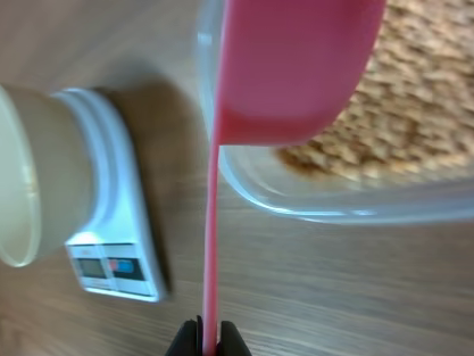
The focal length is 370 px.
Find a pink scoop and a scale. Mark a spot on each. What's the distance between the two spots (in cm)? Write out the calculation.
Pink scoop: pixel (263, 91), depth ≈ 10.8 cm
Scale: pixel (111, 250), depth ≈ 37.3 cm
Offset in the image plane ≈ 14.0 cm
Depth offset = 37.3 - 10.8 = 26.5 cm
Distance = sqrt(offset in the image plane^2 + depth offset^2) = sqrt(14.0^2 + 26.5^2) = 30.0 cm
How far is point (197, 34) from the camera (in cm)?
26.8
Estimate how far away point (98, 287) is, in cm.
42.1
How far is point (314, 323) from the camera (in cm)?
24.6
